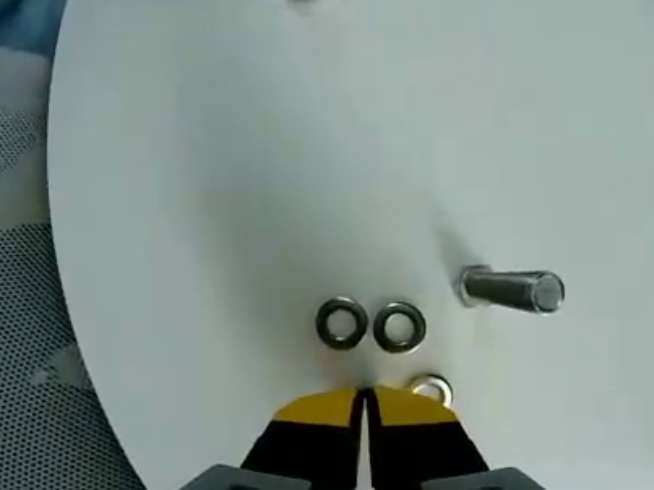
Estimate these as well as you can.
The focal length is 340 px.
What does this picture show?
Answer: A gripper with black and yellow fingertips is above a round white table holding three metal rings and an upright metal post.
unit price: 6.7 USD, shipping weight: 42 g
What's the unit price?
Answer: 6.7 USD
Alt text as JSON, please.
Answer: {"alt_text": "View from above of a gripper near small metal rings and a metal peg on a white tabletop"}
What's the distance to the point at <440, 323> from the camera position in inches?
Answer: 4.6 inches.
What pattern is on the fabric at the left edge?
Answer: The grey fabric has a fine dotted, mesh-like pattern.
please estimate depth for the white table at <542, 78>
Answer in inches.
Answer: 4.6 inches.
